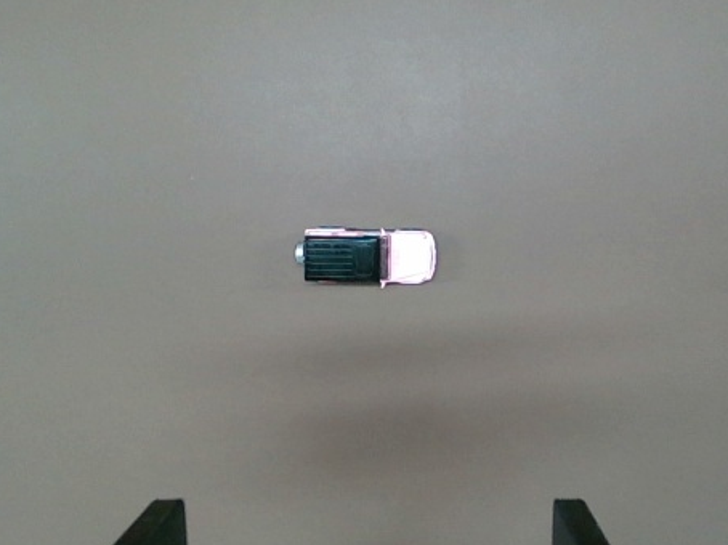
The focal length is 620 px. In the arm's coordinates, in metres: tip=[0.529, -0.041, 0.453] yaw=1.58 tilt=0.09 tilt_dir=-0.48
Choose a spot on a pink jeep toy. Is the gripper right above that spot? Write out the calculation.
Pink jeep toy: at (369, 257)
Spot straight below the gripper: (418, 266)
Gap right in the image ≈ -0.045 m
Gap up in the image ≈ 0.011 m
Image right, in the arm's axes = (cos(yaw), sin(yaw)) = (cos(1.58), sin(1.58)) = (-0.009, 1.000)
Image up, in the arm's axes = (-sin(yaw), cos(yaw)) = (-1.000, -0.009)
Move = gap right × image right + gap up × image up = -0.045 × (-0.009, 1.000) + 0.011 × (-1.000, -0.009) = (-0.011, -0.045) m
New position = tip + move = (0.529, -0.041) + (-0.011, -0.045) = (0.518, -0.086) m
Distance to move = √((-0.011)² + (-0.045)²) = 0.046 m
Lined up (within 0.02 m)? 0.046 ≥ 0.02, so no
